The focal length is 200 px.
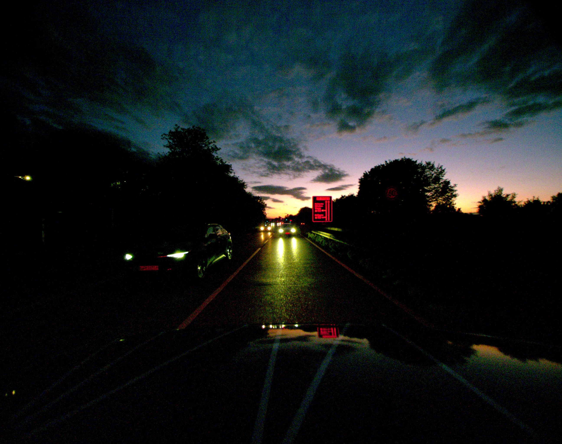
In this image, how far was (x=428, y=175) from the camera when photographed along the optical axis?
1134 inches

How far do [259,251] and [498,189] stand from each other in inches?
1435

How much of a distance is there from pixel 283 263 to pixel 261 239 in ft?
37.9

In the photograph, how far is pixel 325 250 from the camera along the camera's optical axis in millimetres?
11153

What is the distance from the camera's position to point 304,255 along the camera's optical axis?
994 centimetres

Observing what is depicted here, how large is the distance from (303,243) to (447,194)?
2307cm

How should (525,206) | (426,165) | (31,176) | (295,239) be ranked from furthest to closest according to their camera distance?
1. (525,206)
2. (426,165)
3. (31,176)
4. (295,239)

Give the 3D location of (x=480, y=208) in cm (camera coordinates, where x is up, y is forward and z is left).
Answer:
(239, 2916, -2927)

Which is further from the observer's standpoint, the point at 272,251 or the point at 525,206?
the point at 525,206

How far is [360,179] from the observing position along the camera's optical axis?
3886 centimetres

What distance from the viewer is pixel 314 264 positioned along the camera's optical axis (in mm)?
7757

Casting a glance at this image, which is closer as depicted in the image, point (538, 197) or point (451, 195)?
point (451, 195)

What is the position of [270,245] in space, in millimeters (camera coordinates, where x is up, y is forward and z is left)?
(-1557, 14782, 851)

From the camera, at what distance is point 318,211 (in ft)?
82.2

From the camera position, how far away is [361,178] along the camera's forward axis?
3875 cm

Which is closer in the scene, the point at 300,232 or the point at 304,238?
the point at 304,238

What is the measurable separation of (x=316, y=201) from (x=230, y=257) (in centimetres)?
1816

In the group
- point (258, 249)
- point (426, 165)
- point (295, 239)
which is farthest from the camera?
point (426, 165)

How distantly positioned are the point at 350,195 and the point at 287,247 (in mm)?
46643

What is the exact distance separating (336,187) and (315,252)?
51.5 feet

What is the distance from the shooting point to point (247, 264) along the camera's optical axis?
317 inches

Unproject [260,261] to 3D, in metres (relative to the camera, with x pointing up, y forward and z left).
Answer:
(-1.62, 8.50, 0.93)

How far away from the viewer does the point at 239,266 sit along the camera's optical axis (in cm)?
773
